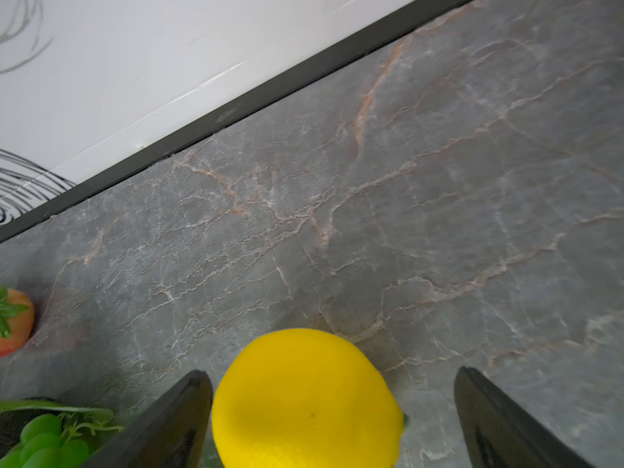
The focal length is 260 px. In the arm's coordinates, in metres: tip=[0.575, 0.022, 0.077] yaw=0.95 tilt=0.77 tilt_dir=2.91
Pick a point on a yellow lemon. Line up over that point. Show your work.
Yellow lemon: at (306, 401)
Where the gripper would land: (335, 375)
Gap right in the picture ~ -0.010 m
Gap up in the picture ~ -0.008 m
Picture right, in the arm's axes = (cos(yaw), sin(yaw)) = (cos(0.95), sin(0.95)) = (0.582, 0.813)
Picture up, in the arm's axes = (-sin(yaw), cos(yaw)) = (-0.813, 0.582)
Move = gap right * picture right + gap up * picture up = -0.010 * (0.582, 0.813) + (-0.008) * (-0.813, 0.582) = (0.001, -0.013) m
Goal = tip + move = (0.575, 0.022) + (0.001, -0.013) = (0.576, 0.009) m
Length of the move = sqrt(0.001**2 + (-0.013)**2) = 0.013 m
Lined up to begin with (within 0.02 m)? 0.013 < 0.02, so yes
